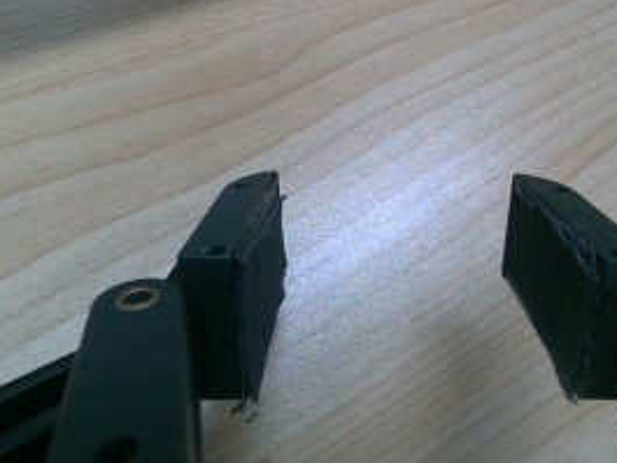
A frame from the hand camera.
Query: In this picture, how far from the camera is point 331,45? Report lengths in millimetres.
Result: Point 331,45 sits about 150 millimetres away.
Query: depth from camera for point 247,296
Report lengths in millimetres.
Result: About 77 millimetres from the camera.
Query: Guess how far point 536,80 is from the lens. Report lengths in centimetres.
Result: The depth is 15.5 centimetres.
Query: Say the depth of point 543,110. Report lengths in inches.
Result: Looks like 5.9 inches.
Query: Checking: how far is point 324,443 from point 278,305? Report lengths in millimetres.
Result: Somewhere around 29 millimetres.
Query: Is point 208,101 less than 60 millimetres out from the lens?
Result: No
